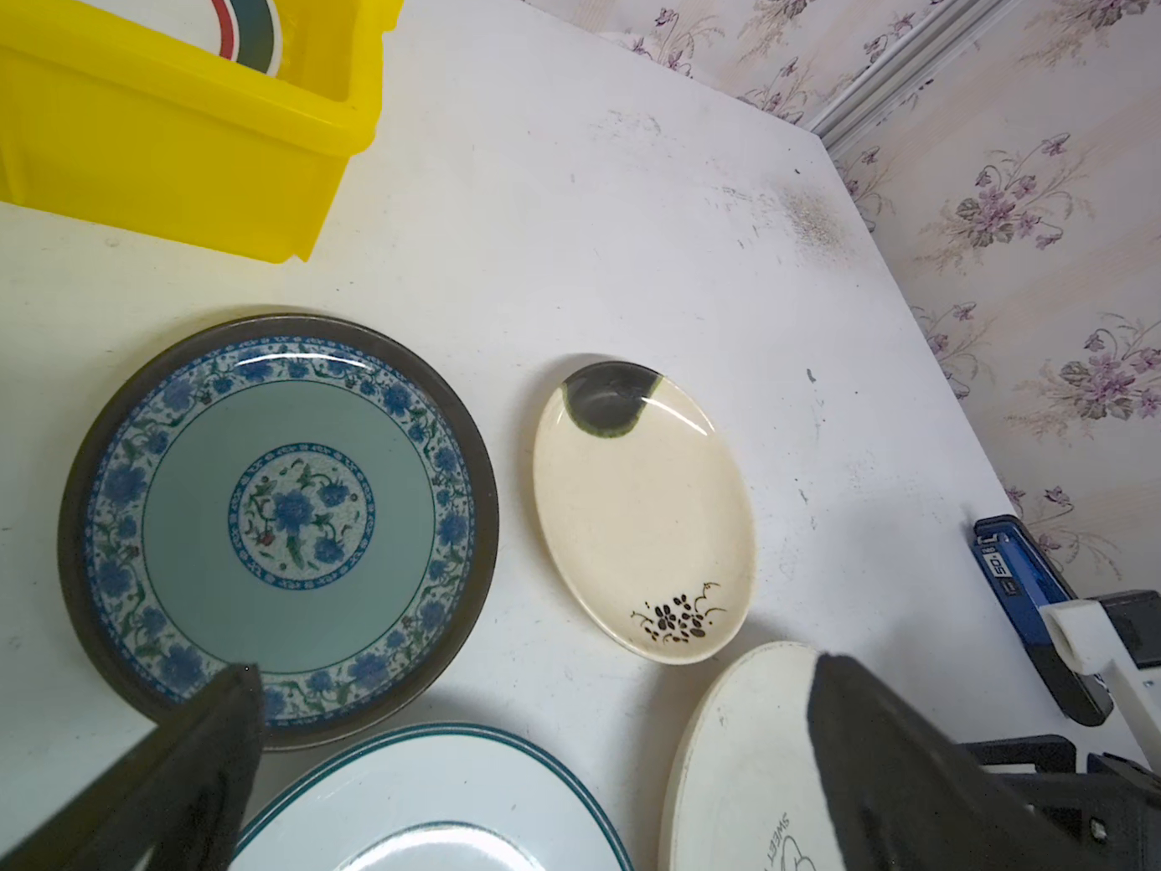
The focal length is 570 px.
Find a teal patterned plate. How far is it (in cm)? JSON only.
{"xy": [281, 499], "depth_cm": 21.9}
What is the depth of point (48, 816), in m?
0.156
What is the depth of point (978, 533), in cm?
49.8
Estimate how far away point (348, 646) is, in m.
0.210
